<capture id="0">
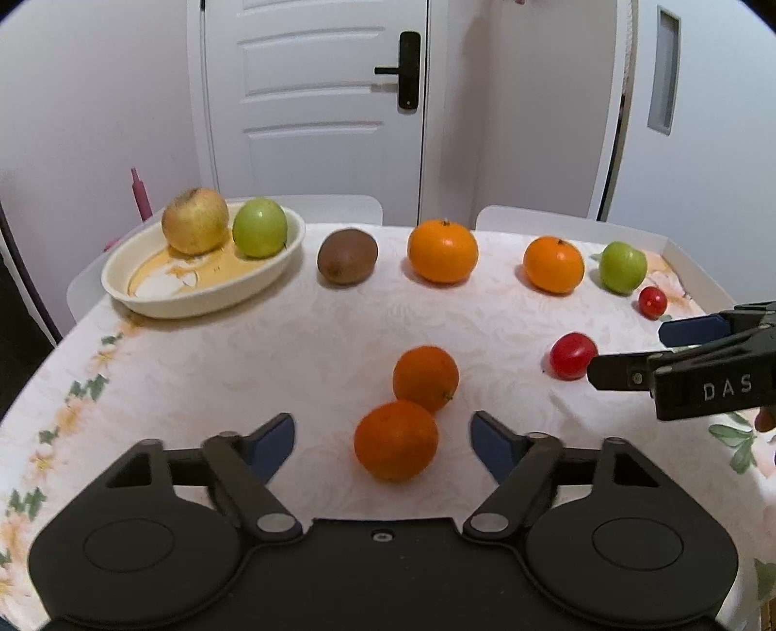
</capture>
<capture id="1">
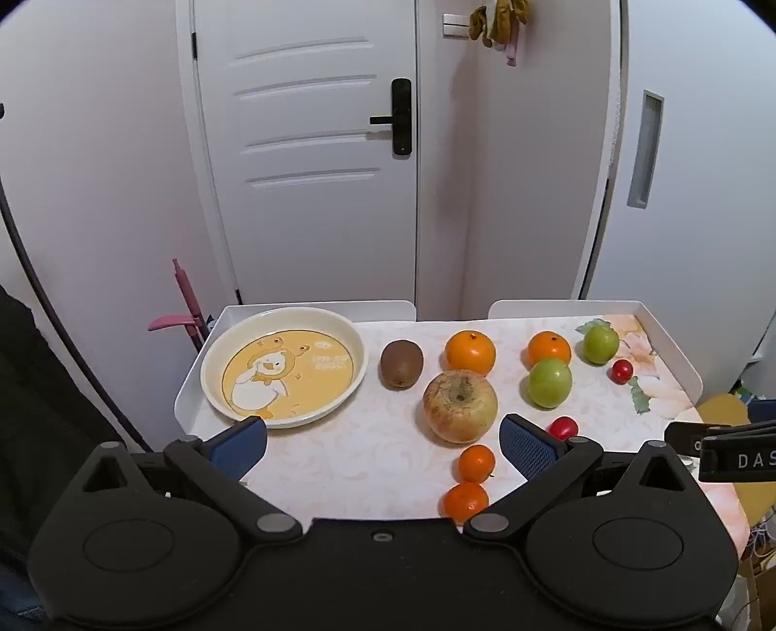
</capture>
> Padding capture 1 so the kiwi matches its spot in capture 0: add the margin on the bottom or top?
bottom
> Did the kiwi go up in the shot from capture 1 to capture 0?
yes
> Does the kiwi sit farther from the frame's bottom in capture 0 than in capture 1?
yes
